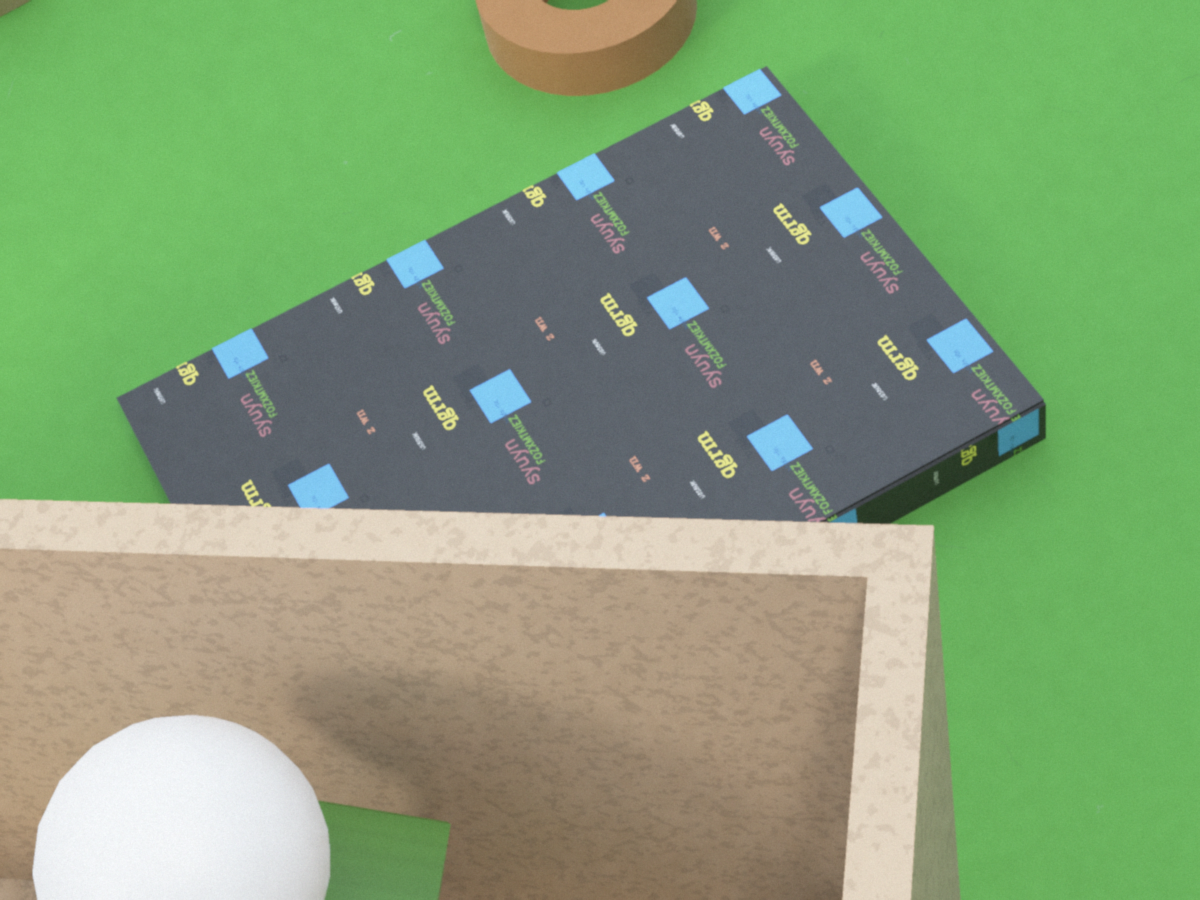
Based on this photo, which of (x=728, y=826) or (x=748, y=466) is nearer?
(x=728, y=826)

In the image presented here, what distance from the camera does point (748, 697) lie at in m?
0.472

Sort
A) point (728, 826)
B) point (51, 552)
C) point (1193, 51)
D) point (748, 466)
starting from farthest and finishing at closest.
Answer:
point (1193, 51) → point (748, 466) → point (728, 826) → point (51, 552)

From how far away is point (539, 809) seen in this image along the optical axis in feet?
1.739

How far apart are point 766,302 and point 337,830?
226mm

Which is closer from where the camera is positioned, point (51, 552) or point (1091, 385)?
point (51, 552)

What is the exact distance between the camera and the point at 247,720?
0.511m

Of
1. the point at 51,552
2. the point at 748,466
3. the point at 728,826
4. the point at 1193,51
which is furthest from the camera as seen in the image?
the point at 1193,51

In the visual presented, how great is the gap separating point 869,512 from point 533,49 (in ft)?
0.631

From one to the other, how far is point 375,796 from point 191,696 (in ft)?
0.178

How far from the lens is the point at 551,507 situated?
629 mm

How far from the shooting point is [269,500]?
0.645 metres

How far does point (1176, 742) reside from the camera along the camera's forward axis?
58.4 cm

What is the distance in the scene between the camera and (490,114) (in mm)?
734

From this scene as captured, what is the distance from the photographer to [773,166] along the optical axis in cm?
68.3

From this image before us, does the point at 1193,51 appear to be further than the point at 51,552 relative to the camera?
Yes

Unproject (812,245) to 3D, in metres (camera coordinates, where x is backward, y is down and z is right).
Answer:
(-0.665, -0.057, 0.059)

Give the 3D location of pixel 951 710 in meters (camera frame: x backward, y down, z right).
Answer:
(-0.598, 0.065, 0.088)

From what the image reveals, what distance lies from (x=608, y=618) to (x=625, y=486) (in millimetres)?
179

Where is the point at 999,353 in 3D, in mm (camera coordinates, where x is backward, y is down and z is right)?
(-635, -26, 107)

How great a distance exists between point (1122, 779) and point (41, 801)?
0.854 feet

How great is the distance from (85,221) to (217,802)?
33.6 cm

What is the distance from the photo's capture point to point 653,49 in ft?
2.381
